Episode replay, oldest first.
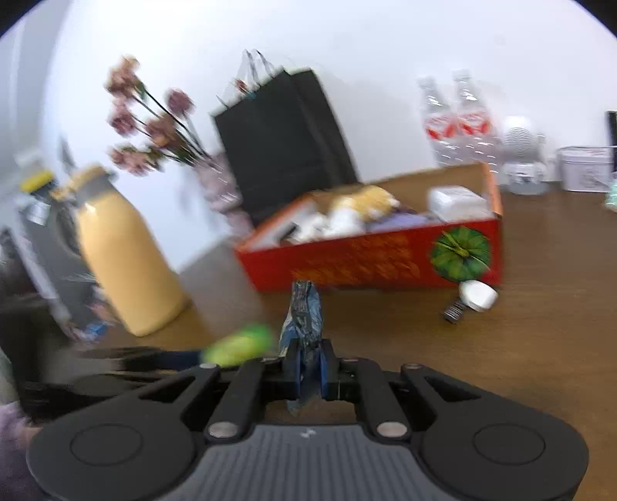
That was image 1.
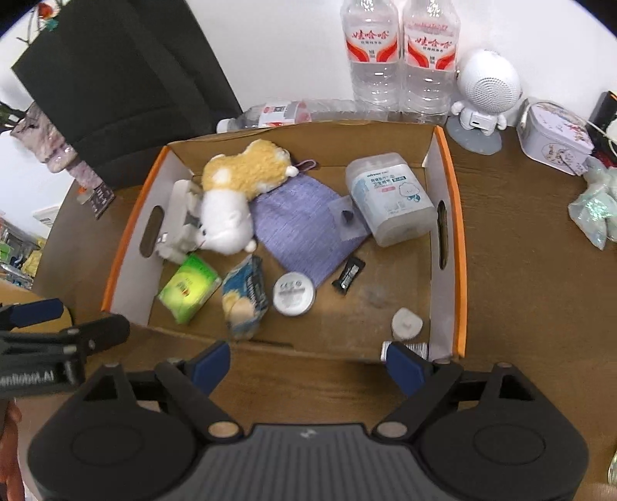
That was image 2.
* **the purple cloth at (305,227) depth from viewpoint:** 28.4 centimetres
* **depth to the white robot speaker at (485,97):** 22.3 centimetres
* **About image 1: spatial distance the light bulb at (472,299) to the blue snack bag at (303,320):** 16.4 centimetres
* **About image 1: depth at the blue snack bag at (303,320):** 12.4 centimetres
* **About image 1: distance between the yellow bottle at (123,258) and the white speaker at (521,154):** 66.7 centimetres
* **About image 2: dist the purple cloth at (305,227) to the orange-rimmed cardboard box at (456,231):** 14.6 centimetres
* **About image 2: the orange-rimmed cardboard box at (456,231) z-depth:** 19.5 centimetres
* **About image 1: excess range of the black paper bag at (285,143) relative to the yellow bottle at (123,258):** 10.3 centimetres
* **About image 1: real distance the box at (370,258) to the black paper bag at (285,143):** 34.6 centimetres
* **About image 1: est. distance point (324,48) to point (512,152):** 41.0 centimetres
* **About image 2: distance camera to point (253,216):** 30.6 centimetres
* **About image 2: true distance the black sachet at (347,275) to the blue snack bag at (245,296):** 9.6 centimetres
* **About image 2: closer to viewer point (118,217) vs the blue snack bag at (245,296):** the blue snack bag at (245,296)
